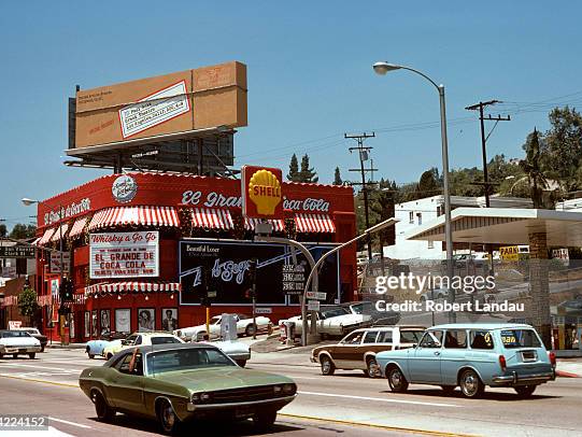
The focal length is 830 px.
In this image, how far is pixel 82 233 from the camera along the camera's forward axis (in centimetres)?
6101

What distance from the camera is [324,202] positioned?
65094 millimetres

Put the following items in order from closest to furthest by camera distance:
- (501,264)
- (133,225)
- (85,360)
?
(501,264) → (85,360) → (133,225)

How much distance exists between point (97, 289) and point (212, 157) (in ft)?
54.0

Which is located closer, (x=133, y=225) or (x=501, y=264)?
(x=501, y=264)

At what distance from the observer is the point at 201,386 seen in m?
12.0

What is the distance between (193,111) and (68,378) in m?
38.7

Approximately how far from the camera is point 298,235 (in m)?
63.6

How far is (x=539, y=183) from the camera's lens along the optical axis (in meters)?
72.2

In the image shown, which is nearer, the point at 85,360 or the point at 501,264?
the point at 501,264

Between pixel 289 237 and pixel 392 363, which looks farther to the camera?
pixel 289 237

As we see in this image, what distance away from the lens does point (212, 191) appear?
59777 millimetres

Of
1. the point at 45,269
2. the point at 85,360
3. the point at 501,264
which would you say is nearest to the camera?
the point at 501,264

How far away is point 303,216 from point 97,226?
1545 centimetres

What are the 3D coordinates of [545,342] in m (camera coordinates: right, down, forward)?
(9.24, 4.50, 30.12)

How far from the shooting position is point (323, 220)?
6466 cm

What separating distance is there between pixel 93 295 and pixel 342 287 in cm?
1870

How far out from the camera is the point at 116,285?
185 ft

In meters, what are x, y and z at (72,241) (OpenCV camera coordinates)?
(-16.49, 1.75, 63.28)

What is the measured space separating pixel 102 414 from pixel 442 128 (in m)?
17.0

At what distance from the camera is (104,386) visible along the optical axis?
14.5m

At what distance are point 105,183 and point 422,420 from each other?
157 feet

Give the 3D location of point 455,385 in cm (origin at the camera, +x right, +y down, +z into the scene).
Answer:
(361, 367, 1823)
